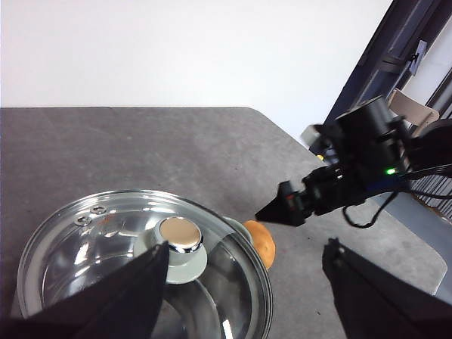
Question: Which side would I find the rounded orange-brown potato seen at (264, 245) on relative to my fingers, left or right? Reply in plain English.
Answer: The rounded orange-brown potato seen at (264, 245) lies to the gripper's right.

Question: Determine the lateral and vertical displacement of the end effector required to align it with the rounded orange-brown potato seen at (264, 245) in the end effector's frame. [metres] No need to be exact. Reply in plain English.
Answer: Aligning the claw with the rounded orange-brown potato seen at (264, 245) in the gripper frame takes 0.03 metres to the right and 0.20 metres down.

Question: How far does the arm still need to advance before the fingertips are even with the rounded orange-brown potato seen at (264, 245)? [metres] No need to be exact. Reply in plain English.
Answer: The axial distance from the jaws to the rounded orange-brown potato seen at (264, 245) is 0.35 metres.

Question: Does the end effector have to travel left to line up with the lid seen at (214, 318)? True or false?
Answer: true

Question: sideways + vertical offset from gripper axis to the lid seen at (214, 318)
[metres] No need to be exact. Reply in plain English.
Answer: The alignment correction needed for the lid seen at (214, 318) in the gripper's own frame is 0.04 metres to the left and 0.24 metres down.

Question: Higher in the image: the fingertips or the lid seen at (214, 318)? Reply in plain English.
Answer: The fingertips are higher in the image.

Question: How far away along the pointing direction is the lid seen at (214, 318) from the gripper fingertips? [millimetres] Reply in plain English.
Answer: Depth-wise, along the approach, the lid seen at (214, 318) lies in front of the fingers by 227 millimetres.

